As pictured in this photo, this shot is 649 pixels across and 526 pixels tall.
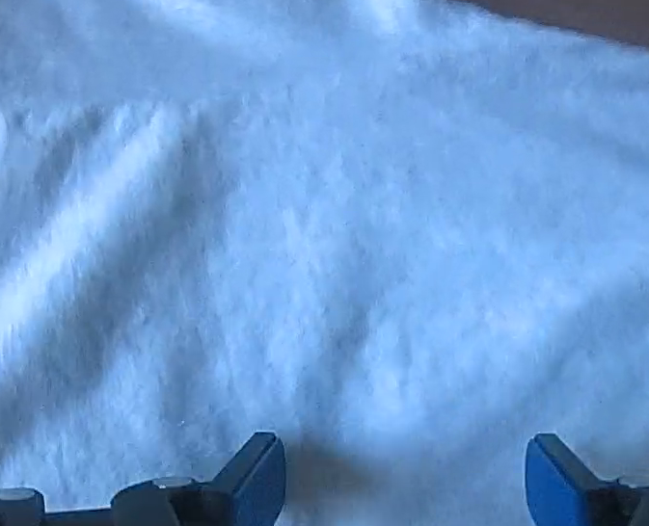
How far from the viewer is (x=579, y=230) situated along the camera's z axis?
21.1 cm

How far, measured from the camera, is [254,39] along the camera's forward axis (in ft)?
0.761

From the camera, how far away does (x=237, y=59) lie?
227 millimetres

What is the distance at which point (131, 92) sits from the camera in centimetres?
21.1

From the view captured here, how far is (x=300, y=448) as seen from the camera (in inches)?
6.51

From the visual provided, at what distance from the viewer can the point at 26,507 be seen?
0.093 meters

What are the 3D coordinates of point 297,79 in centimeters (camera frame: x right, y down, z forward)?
(-0.9, -5.8, 22.5)

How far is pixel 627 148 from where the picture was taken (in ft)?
0.774

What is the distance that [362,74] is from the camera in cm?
23.1

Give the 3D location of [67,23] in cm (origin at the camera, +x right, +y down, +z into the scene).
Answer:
(-8.8, -8.2, 22.7)

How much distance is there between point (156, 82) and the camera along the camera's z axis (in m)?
0.216
